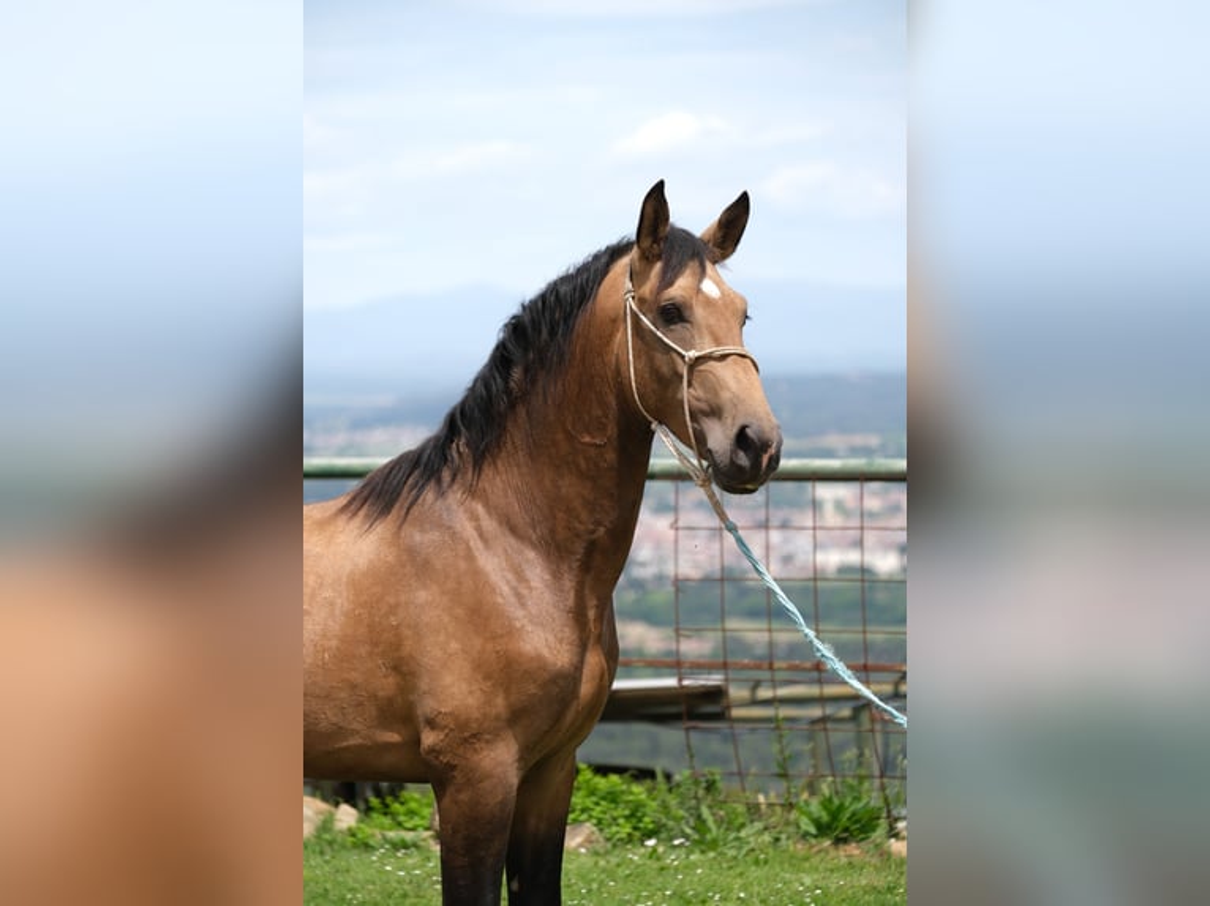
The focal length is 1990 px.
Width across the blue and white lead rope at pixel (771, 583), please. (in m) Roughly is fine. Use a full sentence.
The blue and white lead rope at pixel (771, 583) is approximately 0.02 metres in width.

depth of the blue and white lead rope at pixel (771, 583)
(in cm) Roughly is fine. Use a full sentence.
Measured from the camera, the blue and white lead rope at pixel (771, 583) is 431 centimetres away.

